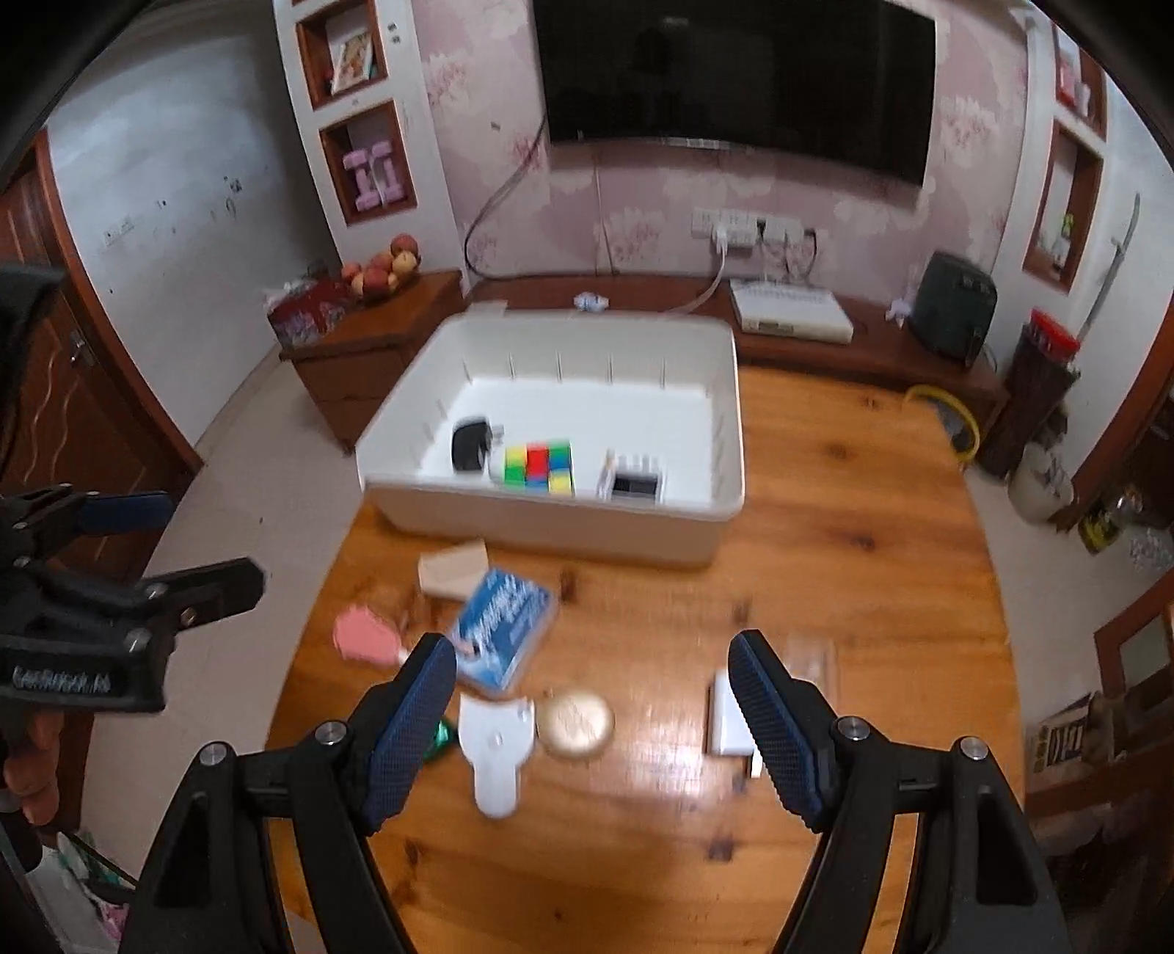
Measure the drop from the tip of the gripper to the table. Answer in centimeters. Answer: 18.1 cm
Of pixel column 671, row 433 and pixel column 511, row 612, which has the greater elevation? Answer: pixel column 511, row 612
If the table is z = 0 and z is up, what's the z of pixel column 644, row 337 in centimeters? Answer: 6.6 cm
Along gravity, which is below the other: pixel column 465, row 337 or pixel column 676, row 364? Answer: pixel column 676, row 364
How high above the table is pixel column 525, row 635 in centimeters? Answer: 3.2 cm
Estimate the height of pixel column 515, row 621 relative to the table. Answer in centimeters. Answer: 3.3 cm
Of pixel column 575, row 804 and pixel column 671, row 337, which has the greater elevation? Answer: pixel column 671, row 337
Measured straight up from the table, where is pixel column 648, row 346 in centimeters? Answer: 5.5 cm
